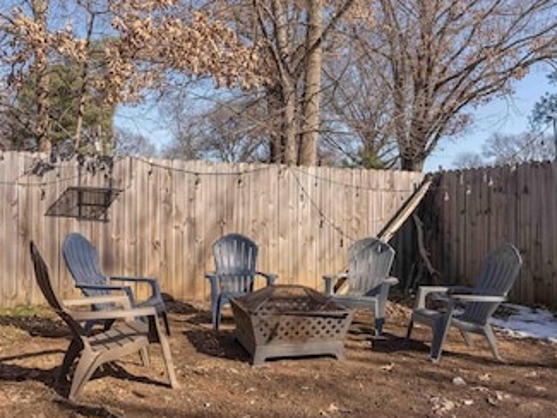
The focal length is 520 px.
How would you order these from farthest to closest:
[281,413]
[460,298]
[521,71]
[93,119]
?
[93,119] → [521,71] → [460,298] → [281,413]

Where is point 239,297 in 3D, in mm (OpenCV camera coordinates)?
(-316, 721, 4180)

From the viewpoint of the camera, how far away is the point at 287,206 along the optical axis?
6637mm

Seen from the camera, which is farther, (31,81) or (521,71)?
(521,71)

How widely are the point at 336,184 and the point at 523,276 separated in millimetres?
2563

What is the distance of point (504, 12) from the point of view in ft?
28.2

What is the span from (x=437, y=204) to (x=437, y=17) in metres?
3.64

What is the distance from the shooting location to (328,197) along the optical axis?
686cm

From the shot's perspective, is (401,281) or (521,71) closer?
(401,281)

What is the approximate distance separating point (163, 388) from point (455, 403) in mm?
1706

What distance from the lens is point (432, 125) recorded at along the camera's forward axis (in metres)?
9.15

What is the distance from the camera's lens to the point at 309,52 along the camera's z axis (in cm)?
744

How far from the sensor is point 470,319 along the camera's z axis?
381 cm

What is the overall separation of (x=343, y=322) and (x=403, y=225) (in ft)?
13.2

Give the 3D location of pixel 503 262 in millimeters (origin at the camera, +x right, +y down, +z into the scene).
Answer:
(1742, 422, 3949)

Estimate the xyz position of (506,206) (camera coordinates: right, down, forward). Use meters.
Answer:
(2.80, -0.03, 6.28)

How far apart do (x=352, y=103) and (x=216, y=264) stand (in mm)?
6485

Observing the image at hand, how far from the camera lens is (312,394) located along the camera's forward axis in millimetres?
3009

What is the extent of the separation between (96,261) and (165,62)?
10.9ft

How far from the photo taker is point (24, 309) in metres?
5.33

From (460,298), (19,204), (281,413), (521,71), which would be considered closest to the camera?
(281,413)

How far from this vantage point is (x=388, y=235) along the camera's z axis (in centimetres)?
676

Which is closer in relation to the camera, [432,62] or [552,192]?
[552,192]
